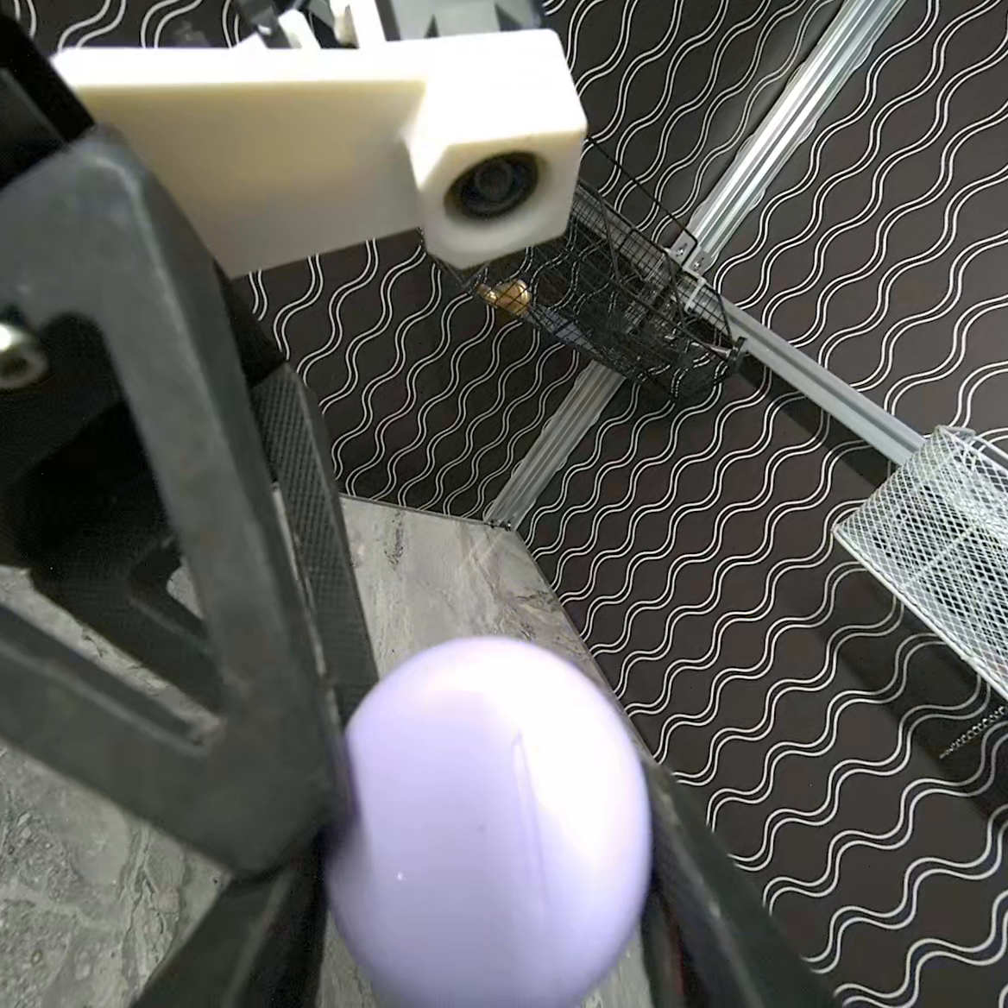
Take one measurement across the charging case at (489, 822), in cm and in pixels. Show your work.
Physical size: about 4.3 cm
Opposite edges: (348, 822), (655, 822)
Apparent size = 655 - 348 = 307 px
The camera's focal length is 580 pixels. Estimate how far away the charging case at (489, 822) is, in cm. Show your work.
Depth = focal length * physical size / apparent size = 580 * 4.3 / 307 = 8.1 cm
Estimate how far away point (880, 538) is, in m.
0.44
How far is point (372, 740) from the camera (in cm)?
8.5
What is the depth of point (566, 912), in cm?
7.5
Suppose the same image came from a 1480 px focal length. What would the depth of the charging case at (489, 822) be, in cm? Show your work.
Depth = focal length * physical size / apparent size = 1480 * 4.3 / 307 = 20.7 cm
